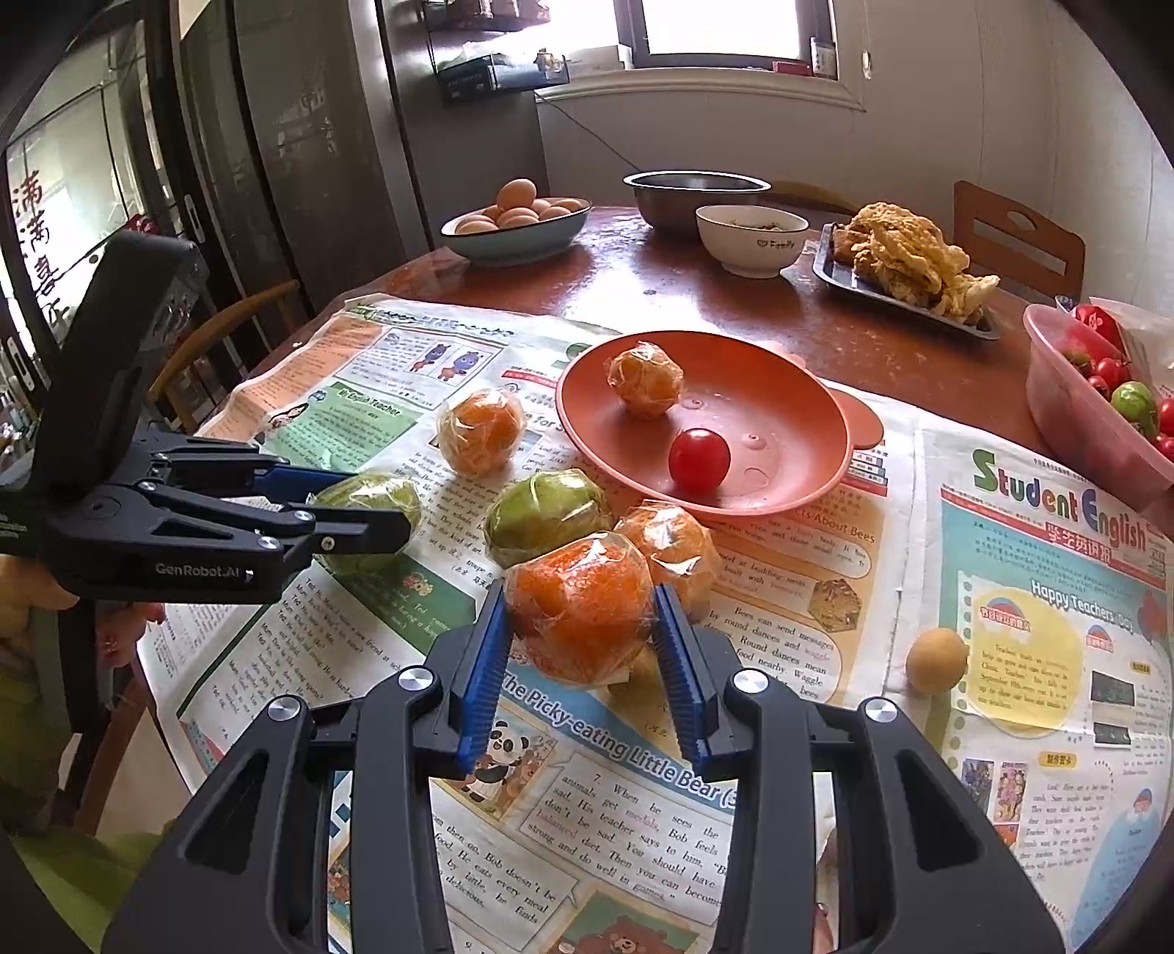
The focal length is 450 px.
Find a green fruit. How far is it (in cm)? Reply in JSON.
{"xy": [544, 511], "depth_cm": 16.3}
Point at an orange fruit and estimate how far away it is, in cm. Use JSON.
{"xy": [580, 604], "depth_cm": 10.5}
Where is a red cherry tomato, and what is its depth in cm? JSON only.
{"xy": [698, 455], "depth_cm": 19.1}
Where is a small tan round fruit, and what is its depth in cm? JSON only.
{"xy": [935, 664], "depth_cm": 11.5}
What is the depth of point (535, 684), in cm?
15.3
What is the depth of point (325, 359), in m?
0.36
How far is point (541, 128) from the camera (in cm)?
101.7
